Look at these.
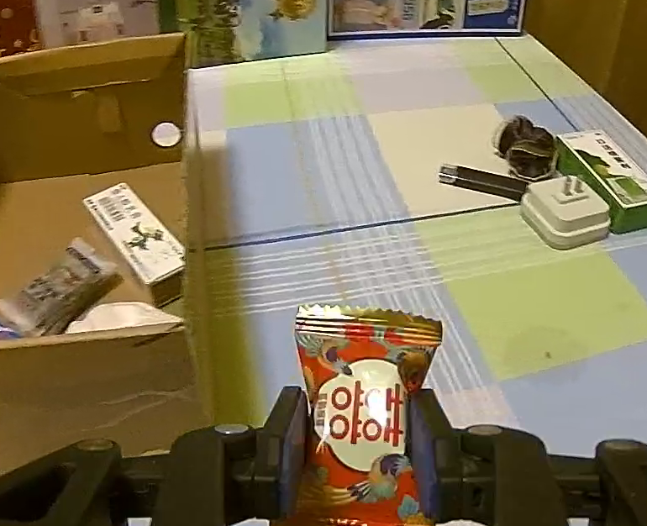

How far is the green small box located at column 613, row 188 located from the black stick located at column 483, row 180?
11.7 centimeters.
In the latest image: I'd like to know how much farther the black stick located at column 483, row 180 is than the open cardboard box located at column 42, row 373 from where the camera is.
29.2 centimeters.
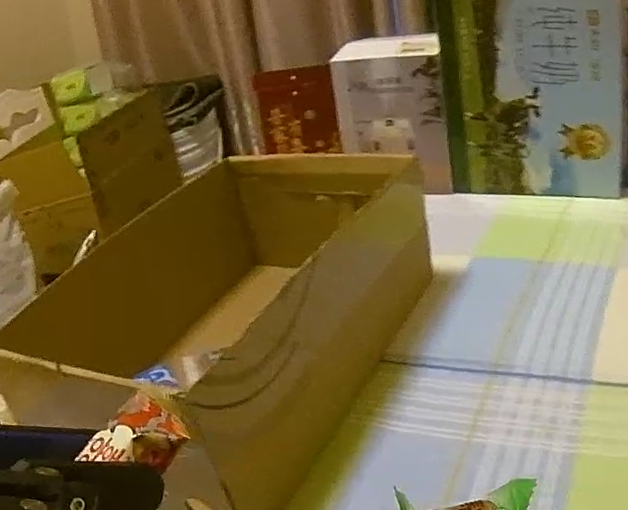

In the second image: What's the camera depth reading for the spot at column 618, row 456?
37.9 centimeters.
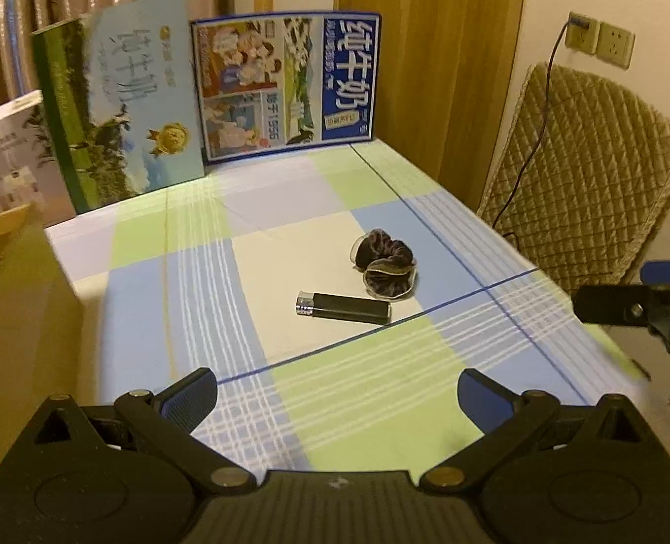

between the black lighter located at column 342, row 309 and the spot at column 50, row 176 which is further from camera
The spot at column 50, row 176.
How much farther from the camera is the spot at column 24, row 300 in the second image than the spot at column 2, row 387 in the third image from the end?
103.4 centimeters.
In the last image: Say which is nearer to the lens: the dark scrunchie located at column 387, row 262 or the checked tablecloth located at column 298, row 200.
The dark scrunchie.
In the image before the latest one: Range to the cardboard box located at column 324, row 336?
44.3 centimeters.
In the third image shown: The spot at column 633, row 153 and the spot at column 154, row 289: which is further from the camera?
The spot at column 633, row 153.
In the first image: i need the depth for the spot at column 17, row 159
53.5 centimeters.
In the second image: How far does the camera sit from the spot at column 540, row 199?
74.3 centimeters.
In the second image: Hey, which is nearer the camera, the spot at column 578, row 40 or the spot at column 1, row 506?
The spot at column 1, row 506.
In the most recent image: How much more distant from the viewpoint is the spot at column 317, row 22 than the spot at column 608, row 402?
36.7 centimeters.
